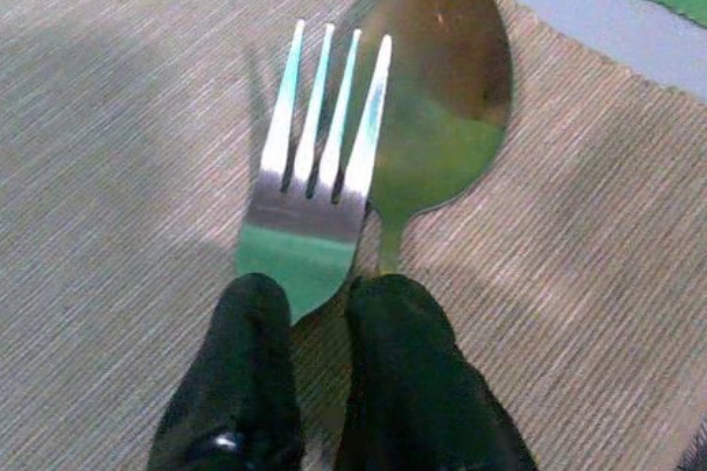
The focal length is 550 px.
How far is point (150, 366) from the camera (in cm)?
11.0
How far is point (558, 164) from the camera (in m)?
0.123
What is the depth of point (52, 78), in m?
0.142
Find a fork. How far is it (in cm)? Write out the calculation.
Location: (303, 219)
Edge pixels: (260, 158), (369, 186)
Size in the image = √((369 − 260)² + (186 − 158)²) = 113 px
Physical size ≈ 2.4 cm
Distance = focal length × physical size ÷ size in the image = 550 × 2.4 ÷ 113 = 11.7 cm
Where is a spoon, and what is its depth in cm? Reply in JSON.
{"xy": [449, 90], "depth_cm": 12.2}
